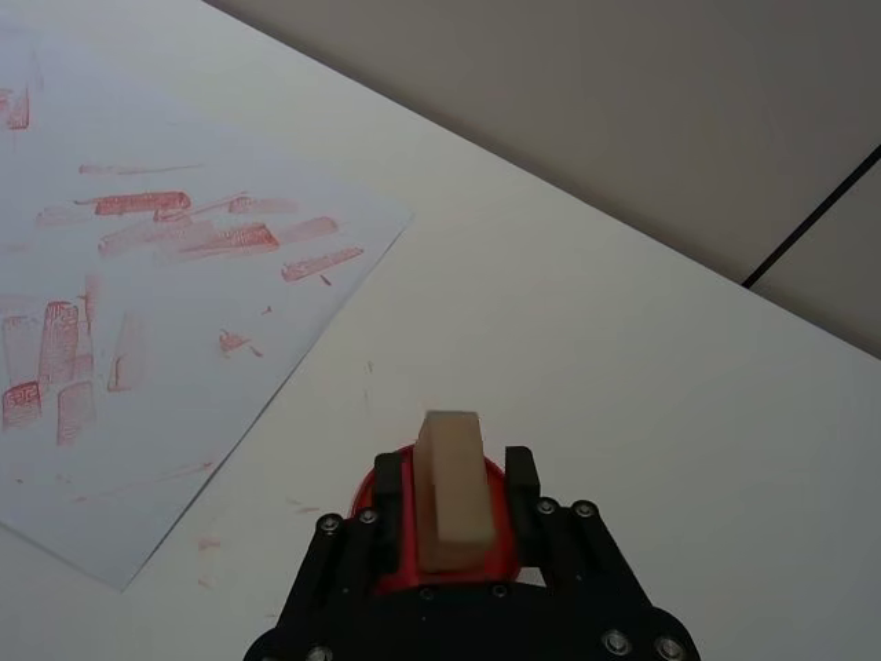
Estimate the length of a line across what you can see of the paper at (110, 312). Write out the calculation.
Actual span ≈ 20.3 cm
Opposite edges: (8, 524), (203, 122)
Span in pixels = √((203 − 8)² + (524 − 122)²) = 447 px
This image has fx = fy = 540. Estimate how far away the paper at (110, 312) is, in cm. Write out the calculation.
Distance = focal length × actual span / span in pixels = 540 × 20.3 / 447 = 24.5 cm
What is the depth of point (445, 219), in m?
0.284
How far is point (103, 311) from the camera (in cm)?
22.7
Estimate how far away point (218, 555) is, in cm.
20.0
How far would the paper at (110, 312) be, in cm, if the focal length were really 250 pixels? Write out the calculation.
Distance = focal length × actual span / span in pixels = 250 × 20.3 / 447 = 11.4 cm
